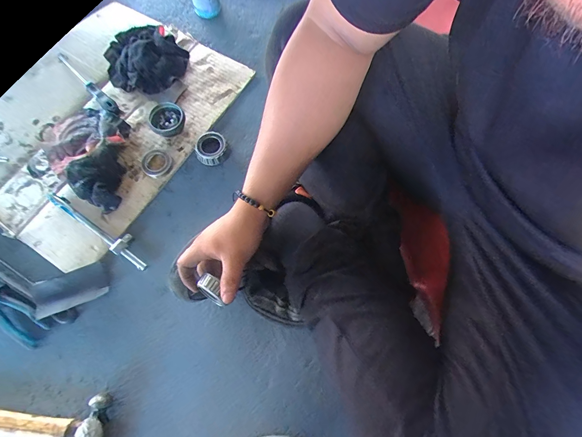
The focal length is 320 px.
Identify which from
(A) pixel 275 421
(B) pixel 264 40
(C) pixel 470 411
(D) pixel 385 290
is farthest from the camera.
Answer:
(B) pixel 264 40

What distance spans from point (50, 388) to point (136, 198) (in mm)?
347

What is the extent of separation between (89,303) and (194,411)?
0.258 m

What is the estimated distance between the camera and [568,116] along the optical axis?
0.199m

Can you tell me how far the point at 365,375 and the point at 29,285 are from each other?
58.3 centimetres

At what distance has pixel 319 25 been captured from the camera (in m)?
0.356

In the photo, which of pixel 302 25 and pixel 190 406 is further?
pixel 190 406

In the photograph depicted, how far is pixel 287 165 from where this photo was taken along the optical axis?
400mm

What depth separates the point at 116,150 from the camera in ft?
2.087

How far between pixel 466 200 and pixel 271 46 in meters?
0.620

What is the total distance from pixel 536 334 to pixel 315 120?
321 mm

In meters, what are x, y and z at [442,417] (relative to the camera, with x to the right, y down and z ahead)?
(0.137, 0.181, 0.289)

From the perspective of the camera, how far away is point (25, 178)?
2.099 ft

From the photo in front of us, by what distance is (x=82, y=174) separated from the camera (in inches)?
23.33

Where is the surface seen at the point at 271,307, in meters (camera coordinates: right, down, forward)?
(-0.031, 0.141, 0.505)

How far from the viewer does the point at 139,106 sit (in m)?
0.689

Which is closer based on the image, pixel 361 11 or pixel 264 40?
pixel 361 11

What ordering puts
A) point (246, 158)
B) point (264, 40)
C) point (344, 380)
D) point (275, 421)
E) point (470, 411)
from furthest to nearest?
point (264, 40) > point (246, 158) > point (275, 421) > point (344, 380) > point (470, 411)

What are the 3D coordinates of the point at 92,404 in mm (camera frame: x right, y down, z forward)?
(-305, 286, 486)

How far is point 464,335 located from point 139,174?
24.46 inches

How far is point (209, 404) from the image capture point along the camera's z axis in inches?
20.52

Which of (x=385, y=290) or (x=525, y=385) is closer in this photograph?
(x=525, y=385)

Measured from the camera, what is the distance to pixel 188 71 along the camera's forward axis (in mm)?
719
